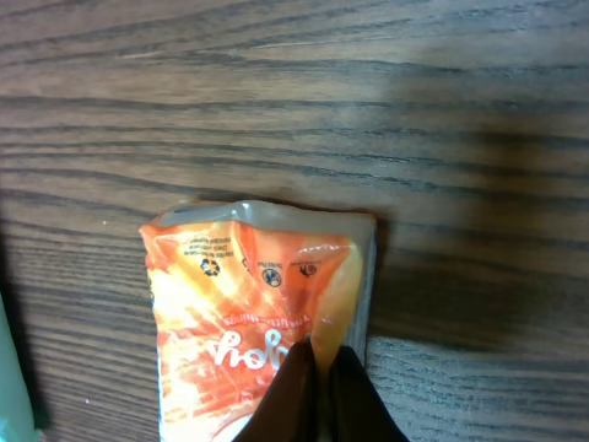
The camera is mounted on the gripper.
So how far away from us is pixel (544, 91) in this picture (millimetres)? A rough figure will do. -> Approx. 78 mm.
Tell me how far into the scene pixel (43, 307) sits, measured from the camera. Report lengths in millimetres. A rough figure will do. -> Approx. 149 mm.
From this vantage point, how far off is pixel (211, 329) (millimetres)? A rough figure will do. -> Approx. 98 mm.
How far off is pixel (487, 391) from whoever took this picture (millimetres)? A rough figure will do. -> Approx. 97 mm.
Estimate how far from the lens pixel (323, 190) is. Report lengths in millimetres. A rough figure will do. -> Approx. 101 mm.
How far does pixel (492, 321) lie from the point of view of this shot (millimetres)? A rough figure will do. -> Approx. 92 mm.
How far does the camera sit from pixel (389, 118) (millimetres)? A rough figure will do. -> Approx. 91 mm.
